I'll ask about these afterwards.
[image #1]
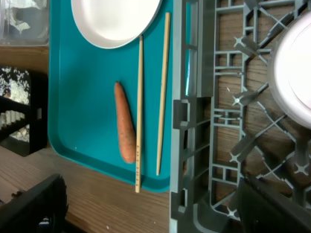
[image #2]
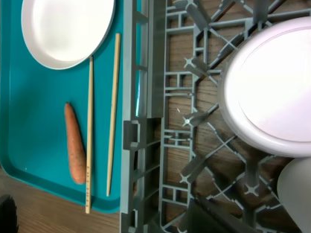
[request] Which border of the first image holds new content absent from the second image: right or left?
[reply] Left.
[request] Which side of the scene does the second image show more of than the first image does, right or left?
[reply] Right.
